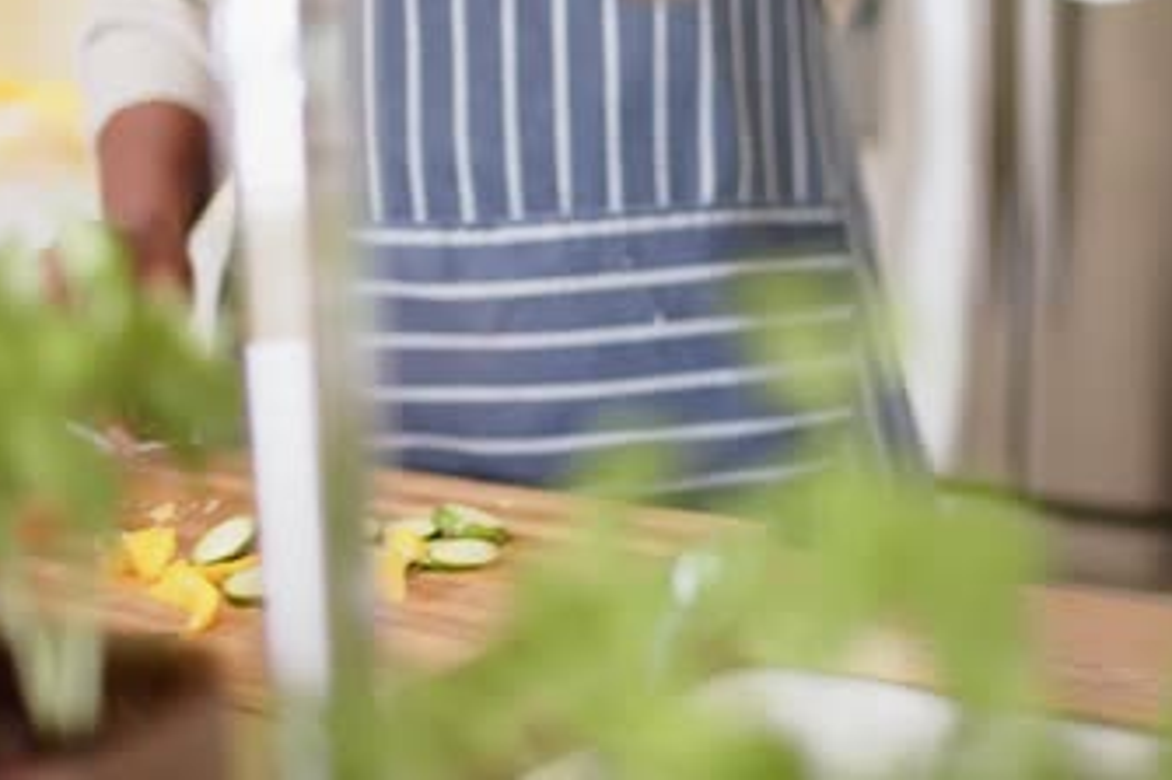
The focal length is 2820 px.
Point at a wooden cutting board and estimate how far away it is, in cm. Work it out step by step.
Pixel: (404, 624)
Edges: (110, 596), (725, 526)
Apparent span = √((725 - 110)² + (596 - 526)²) = 619 px
True span ≈ 40.0 cm
Depth = focal length · true span / apparent span = 2820 · 40.0 / 619 = 182.2 cm
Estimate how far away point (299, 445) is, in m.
1.23
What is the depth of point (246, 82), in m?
1.24
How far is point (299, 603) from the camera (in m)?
1.23
